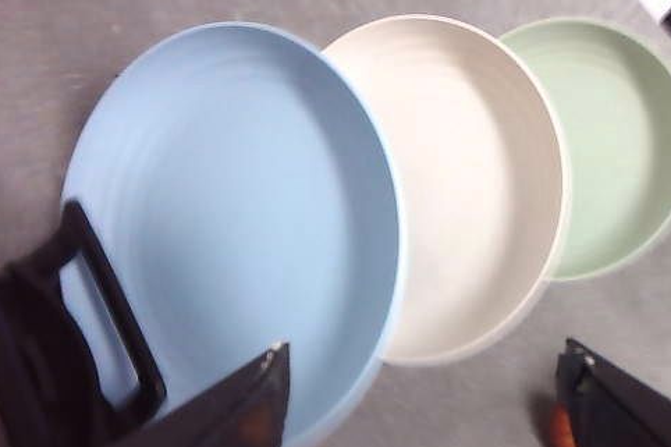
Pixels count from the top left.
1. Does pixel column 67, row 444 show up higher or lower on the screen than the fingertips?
lower
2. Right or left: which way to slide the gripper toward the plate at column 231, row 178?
left
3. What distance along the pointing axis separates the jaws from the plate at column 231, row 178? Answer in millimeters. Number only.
196
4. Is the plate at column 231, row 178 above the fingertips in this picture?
yes
